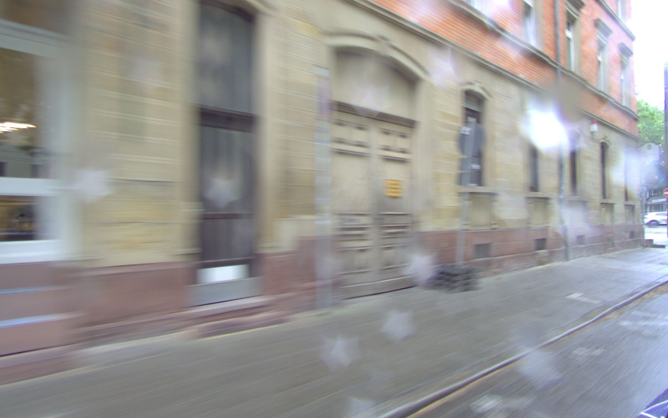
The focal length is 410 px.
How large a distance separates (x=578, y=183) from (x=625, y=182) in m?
4.47

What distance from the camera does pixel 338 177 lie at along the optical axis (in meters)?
6.47

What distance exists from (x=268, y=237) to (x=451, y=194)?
4.27m

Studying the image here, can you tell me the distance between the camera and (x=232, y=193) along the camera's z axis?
6.07m

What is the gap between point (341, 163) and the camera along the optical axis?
6.48 m

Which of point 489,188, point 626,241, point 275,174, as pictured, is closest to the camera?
point 275,174

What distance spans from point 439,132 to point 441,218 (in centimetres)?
158

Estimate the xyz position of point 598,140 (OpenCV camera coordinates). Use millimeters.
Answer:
(9077, -2251, 14374)

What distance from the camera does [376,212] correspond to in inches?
273

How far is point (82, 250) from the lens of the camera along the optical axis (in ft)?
12.6

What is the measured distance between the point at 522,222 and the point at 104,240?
924cm

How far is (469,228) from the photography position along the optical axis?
8.48 meters

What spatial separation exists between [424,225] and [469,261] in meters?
1.43

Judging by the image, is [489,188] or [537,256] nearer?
[489,188]

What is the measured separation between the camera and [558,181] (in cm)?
1187

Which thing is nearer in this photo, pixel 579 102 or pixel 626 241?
pixel 579 102

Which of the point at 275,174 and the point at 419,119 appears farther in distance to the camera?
the point at 419,119

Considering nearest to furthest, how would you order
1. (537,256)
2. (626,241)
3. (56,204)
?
(56,204) < (537,256) < (626,241)

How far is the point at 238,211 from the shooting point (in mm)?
5123

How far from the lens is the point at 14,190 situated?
13.1ft

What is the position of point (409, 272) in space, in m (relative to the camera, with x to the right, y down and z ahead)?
(1.37, 1.11, 7.51)

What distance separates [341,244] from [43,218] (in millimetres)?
3856

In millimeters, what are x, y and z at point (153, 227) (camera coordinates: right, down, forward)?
(-1905, 182, 4311)
